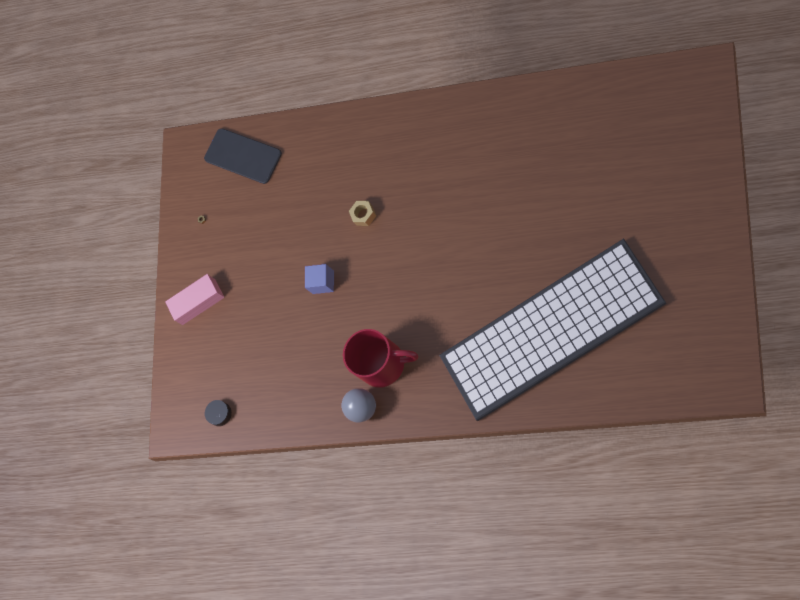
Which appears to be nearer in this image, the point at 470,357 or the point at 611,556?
the point at 470,357

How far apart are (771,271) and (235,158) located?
1284mm

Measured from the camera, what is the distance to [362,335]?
2.38 meters

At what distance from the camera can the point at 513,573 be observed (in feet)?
10.46

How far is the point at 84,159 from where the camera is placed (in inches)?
152.58

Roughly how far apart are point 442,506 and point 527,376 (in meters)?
1.04

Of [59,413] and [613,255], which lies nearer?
[613,255]

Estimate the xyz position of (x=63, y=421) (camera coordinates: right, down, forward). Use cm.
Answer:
(-86.2, 31.1, 366.6)

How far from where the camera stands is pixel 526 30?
3557 mm

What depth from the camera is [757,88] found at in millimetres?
3322

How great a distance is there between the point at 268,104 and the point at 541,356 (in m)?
1.65

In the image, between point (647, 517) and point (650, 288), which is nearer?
point (650, 288)

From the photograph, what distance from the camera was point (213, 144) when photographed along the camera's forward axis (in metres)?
2.63

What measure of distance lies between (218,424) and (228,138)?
53.6cm

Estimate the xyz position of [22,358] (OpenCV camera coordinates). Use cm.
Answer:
(-99.1, 15.4, 376.0)

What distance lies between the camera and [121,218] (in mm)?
3784

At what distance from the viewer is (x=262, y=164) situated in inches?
101.89
